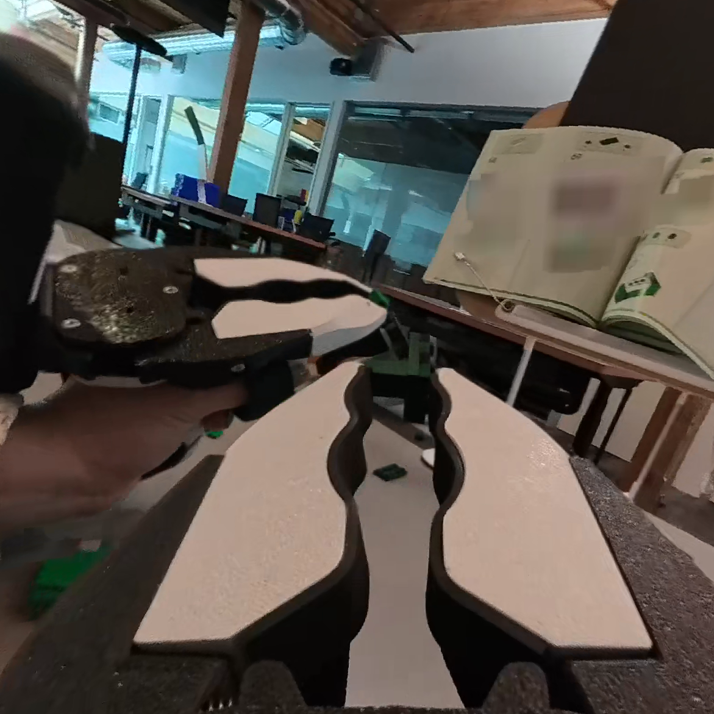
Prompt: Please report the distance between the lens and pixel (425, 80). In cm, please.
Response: Somewhere near 519.1 centimeters.

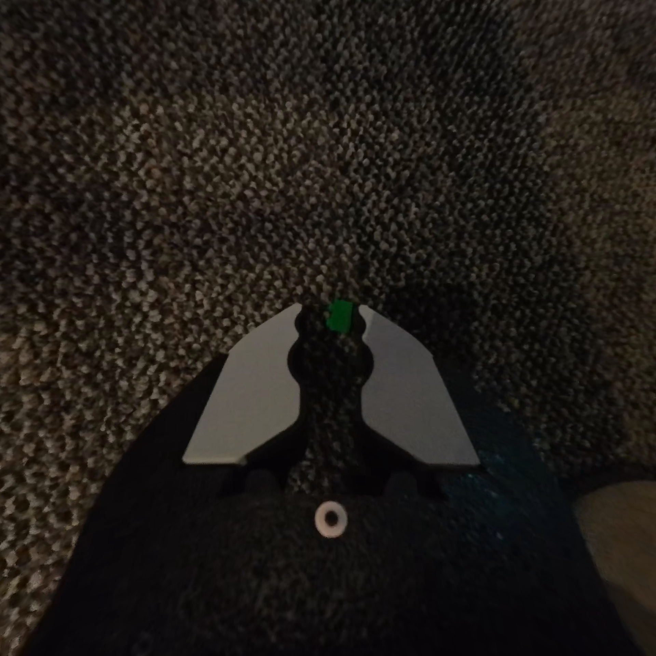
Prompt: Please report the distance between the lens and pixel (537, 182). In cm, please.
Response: Somewhere near 18.3 centimeters.

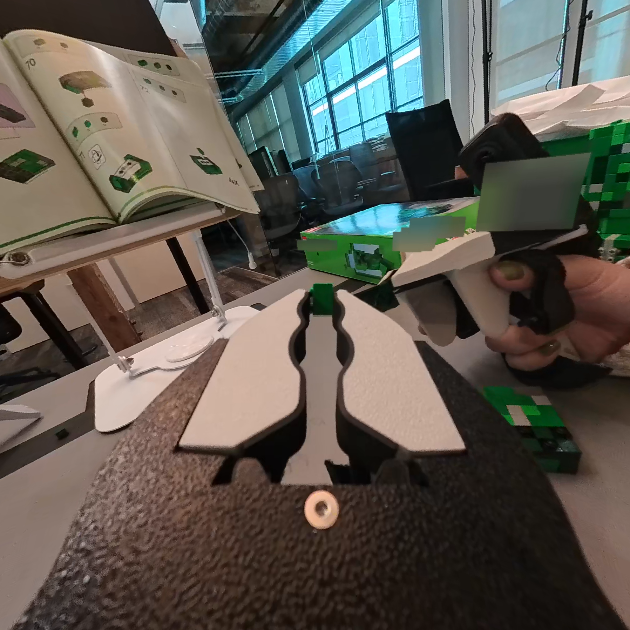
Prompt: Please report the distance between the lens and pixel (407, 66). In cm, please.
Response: Somewhere near 391.6 centimeters.

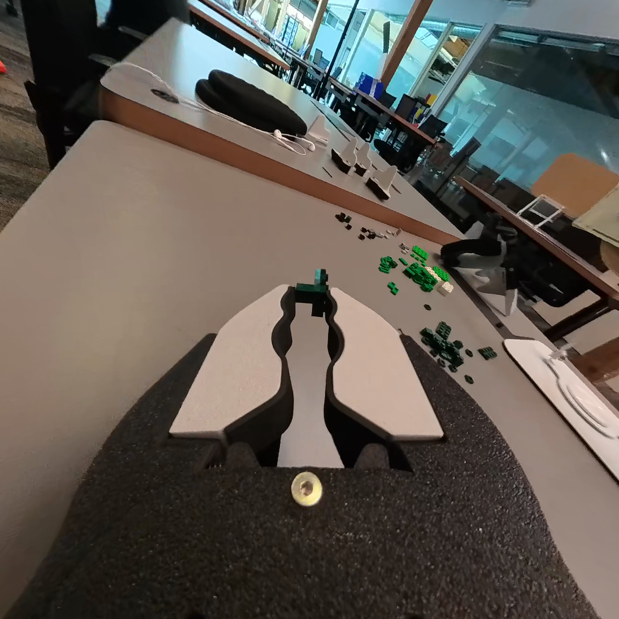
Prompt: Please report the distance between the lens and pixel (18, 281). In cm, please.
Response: Somewhere near 14.6 centimeters.

